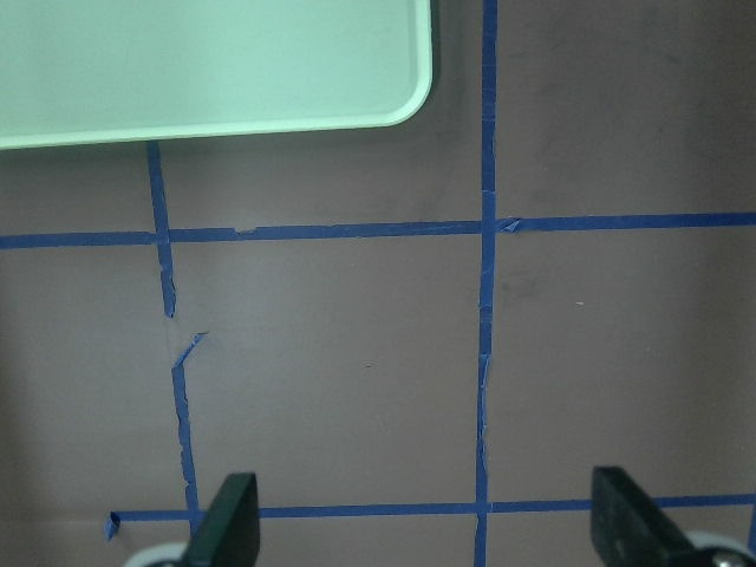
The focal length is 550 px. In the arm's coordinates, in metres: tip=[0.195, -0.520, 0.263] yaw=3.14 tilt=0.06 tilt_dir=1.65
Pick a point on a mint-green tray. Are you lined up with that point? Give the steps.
Mint-green tray: pixel (96, 70)
Going straight down, the gripper lands at: (396, 304)
Error right in the image: about -0.207 m
Error up in the image: about 0.176 m
Image right, in the arm's axes = (cos(yaw), sin(yaw)) = (cos(3.14), sin(3.14)) = (-1.000, 0.002)
Image up, in the arm's axes = (-sin(yaw), cos(yaw)) = (-0.002, -1.000)
Move = error right * image right + error up * image up = -0.207 * (-1.000, 0.002) + 0.176 * (-0.002, -1.000) = (0.207, -0.176) m
Target = tip + move = (0.195, -0.520) + (0.207, -0.176) = (0.402, -0.696) m
Distance to move = sqrt(0.207^2 + (-0.176)^2) = 0.272 m
Lined up (within 0.02 m)? 0.272 >= 0.02, so no
